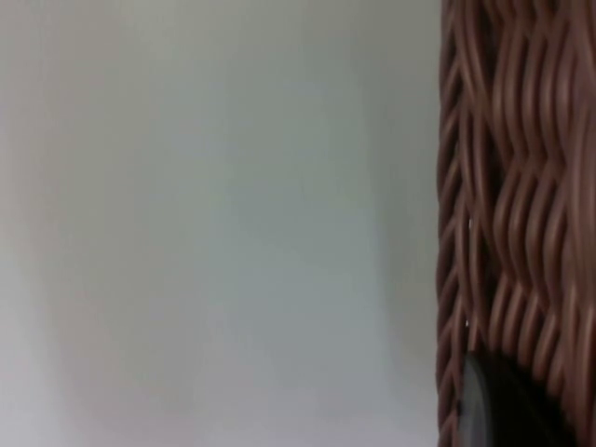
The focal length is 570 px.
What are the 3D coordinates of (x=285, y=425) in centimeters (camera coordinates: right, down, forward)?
(-0.8, 9.6, 28.7)

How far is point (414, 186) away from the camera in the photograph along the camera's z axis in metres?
0.306

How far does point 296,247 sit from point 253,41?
3.91 inches

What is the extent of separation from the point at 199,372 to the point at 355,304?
0.086 metres

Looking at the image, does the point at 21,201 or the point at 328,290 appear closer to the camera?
the point at 21,201

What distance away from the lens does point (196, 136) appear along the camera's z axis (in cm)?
26.0

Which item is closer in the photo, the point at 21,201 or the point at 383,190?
the point at 21,201

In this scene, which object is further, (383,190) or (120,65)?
(383,190)

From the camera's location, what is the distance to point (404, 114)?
302mm

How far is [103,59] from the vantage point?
0.245 metres

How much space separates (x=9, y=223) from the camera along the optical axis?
0.767ft

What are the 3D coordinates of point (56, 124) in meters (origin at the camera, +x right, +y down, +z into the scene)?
(-0.102, -0.045, 0.239)

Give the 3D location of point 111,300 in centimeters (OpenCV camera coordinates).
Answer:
(-8.3, 2.9, 25.1)

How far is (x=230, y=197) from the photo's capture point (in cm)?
26.9

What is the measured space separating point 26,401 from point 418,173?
215 millimetres

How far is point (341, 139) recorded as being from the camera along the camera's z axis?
288 millimetres

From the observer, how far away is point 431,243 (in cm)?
31.3

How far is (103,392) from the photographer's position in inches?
9.89

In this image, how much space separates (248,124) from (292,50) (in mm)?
42

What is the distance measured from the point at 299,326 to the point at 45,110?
15.1 cm

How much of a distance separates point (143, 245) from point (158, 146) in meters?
0.044
